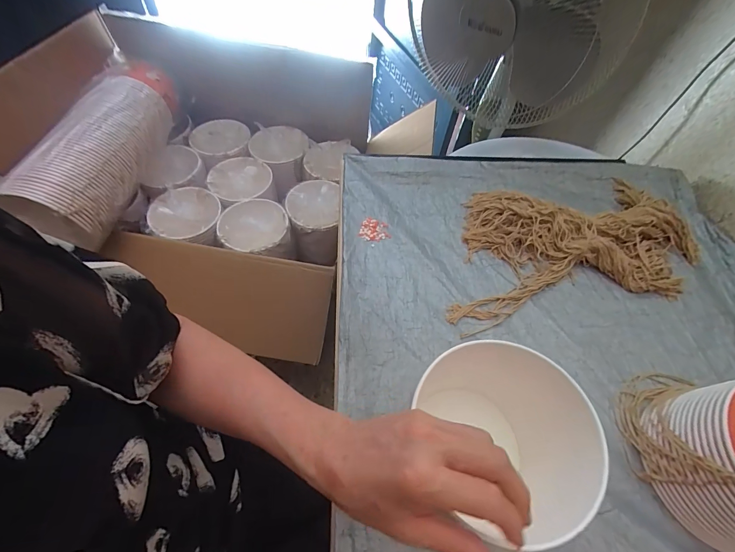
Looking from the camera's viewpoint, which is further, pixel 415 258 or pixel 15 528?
pixel 415 258

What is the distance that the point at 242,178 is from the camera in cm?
86.4

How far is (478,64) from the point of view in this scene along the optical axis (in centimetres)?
76.8

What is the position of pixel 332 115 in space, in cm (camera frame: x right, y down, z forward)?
(-11.2, -51.6, 109.9)

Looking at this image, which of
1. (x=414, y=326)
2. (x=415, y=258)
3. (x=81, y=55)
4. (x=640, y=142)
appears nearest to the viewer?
(x=414, y=326)

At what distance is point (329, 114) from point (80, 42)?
612 millimetres

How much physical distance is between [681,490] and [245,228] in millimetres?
843

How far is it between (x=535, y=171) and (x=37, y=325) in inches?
29.37

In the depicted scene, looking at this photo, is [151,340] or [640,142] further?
[640,142]

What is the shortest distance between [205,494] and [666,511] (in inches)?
19.64

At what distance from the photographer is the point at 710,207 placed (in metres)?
0.674

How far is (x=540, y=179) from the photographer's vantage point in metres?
0.672

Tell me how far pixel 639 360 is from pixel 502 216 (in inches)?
11.23

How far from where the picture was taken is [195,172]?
85.7cm

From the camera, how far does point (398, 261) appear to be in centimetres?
55.0

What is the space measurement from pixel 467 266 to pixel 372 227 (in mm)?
169

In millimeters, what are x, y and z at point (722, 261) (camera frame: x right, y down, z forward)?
(622, -26, 598)

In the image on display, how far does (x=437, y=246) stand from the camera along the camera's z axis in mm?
571

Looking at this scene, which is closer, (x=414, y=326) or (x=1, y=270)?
(x=1, y=270)

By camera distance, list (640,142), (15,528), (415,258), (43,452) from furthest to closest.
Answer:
(640,142) > (415,258) > (43,452) > (15,528)

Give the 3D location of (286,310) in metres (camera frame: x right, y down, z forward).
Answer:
(-0.193, 0.083, 0.820)

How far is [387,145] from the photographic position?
979 millimetres

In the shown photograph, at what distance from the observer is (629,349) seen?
1.606ft
